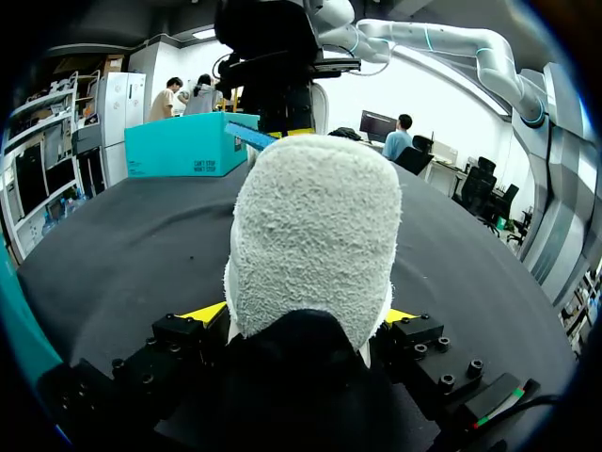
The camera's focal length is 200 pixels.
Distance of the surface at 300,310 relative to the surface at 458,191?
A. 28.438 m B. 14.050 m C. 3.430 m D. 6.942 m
C

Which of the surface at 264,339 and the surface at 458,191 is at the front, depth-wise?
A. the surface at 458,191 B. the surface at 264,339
B

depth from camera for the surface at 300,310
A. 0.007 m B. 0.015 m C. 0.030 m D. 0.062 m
D

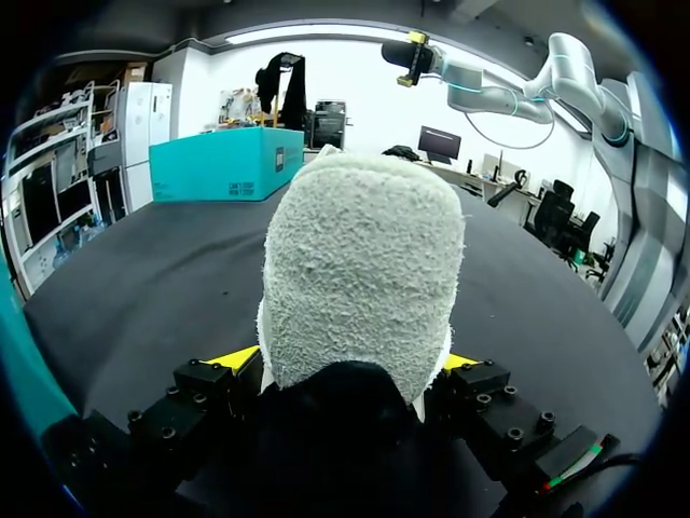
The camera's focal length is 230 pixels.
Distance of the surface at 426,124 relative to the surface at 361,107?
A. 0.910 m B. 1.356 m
A

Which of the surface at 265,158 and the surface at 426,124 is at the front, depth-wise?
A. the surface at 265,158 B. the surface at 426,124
A

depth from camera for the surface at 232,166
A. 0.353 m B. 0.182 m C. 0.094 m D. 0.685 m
A

